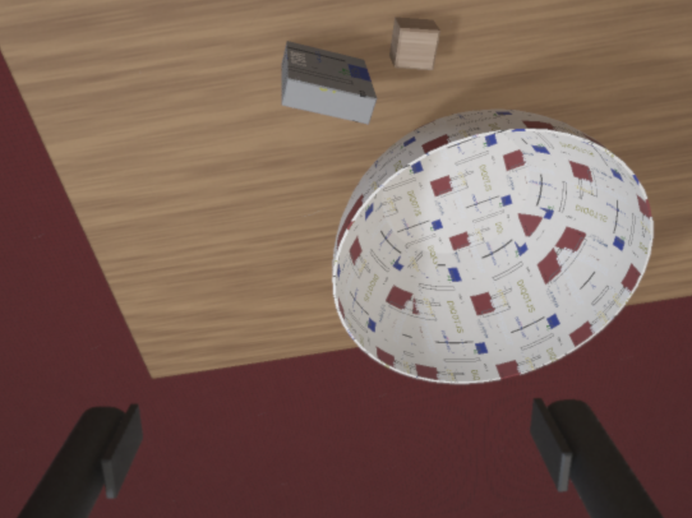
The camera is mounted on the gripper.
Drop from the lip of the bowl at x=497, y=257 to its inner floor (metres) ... 0.097
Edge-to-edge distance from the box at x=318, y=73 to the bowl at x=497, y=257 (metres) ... 0.021
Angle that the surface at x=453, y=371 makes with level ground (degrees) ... 87
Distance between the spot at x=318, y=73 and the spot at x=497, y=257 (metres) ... 0.218
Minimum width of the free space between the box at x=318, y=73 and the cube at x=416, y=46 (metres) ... 0.016
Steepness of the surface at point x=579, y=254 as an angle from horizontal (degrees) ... 66
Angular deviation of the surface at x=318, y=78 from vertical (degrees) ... 0
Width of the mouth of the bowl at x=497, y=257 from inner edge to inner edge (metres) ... 0.197
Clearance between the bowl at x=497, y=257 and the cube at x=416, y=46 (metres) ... 0.031
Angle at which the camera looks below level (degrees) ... 52
